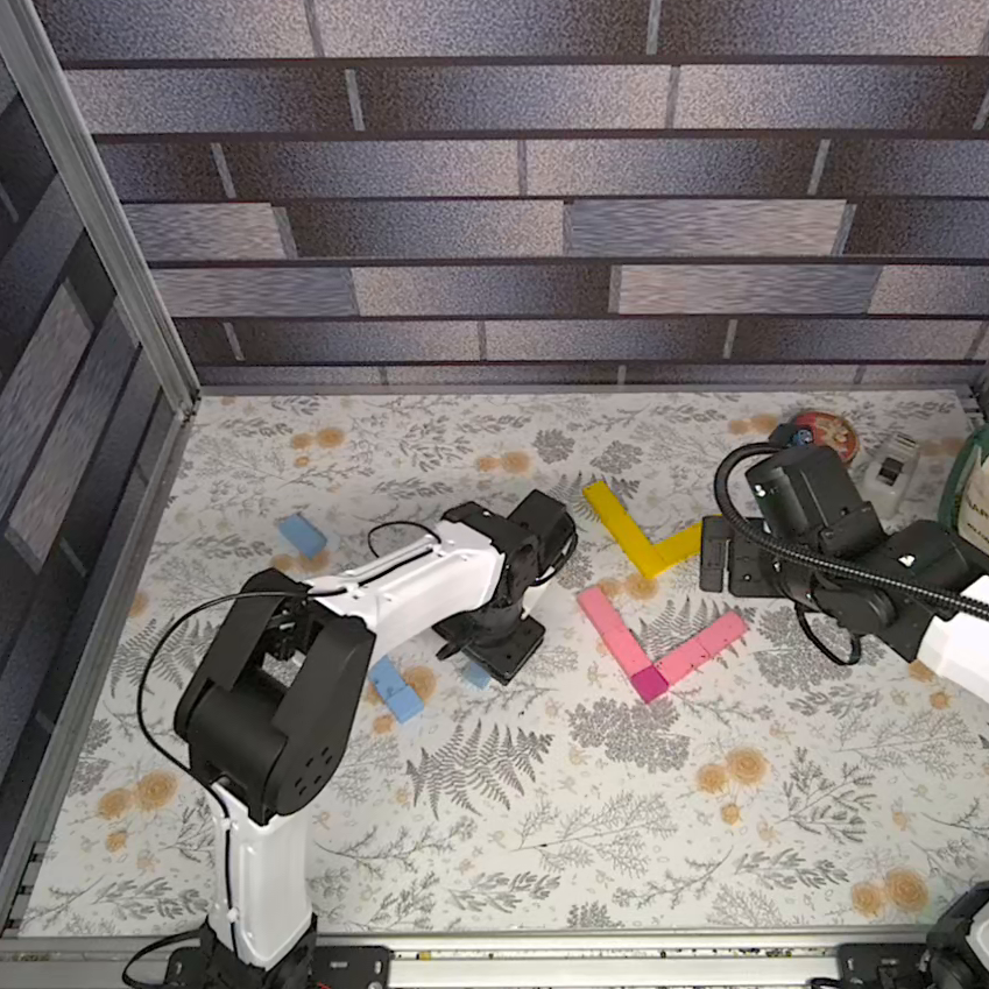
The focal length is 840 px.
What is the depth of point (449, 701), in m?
0.936
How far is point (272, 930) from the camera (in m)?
0.623
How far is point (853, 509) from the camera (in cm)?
59.4
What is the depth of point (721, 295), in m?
1.160
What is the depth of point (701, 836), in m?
0.846
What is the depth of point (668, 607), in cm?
101.3
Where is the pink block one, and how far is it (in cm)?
(718, 636), 98.3 cm
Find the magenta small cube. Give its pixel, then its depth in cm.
(650, 682), 94.3 cm
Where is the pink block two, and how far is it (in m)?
(684, 659), 0.959 m
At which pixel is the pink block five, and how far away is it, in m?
(602, 614), 1.002 m
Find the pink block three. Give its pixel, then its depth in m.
(624, 643), 0.972 m
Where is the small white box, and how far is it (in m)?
(887, 473), 1.087 m
